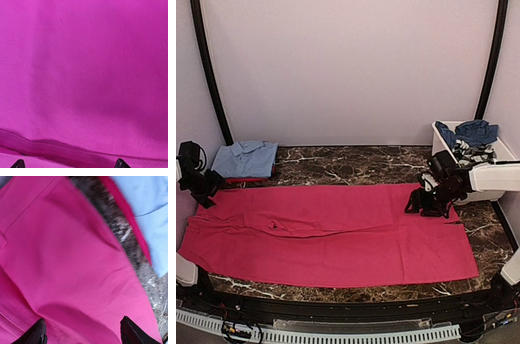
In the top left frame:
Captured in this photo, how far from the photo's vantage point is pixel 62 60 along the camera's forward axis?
0.139m

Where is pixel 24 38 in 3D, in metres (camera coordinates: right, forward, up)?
(-0.064, 0.151, 0.050)

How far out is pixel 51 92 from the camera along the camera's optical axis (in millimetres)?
145

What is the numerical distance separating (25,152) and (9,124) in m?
0.041

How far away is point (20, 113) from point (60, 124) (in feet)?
0.170

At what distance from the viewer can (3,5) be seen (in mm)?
159

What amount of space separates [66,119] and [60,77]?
0.133 ft

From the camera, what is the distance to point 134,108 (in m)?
0.121

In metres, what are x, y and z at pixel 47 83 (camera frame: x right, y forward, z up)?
(-0.035, 0.145, 0.001)

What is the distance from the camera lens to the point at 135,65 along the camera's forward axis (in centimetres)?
11.9

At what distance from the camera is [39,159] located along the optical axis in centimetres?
15.6

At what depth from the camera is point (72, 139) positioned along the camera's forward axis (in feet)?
0.464

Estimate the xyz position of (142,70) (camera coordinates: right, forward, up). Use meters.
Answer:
(0.048, 0.117, 0.011)

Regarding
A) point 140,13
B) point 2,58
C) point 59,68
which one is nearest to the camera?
point 140,13

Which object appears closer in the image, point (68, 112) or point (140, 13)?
point (140, 13)

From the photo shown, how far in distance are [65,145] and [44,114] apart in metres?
0.038

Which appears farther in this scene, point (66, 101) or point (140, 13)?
point (66, 101)

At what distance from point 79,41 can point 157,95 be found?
0.081 metres

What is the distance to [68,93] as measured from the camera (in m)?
0.139

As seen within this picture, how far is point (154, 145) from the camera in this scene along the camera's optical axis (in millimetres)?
117

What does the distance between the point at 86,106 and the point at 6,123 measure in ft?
0.359

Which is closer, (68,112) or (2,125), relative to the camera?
(68,112)

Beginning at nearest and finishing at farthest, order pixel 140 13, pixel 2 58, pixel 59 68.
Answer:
pixel 140 13
pixel 59 68
pixel 2 58
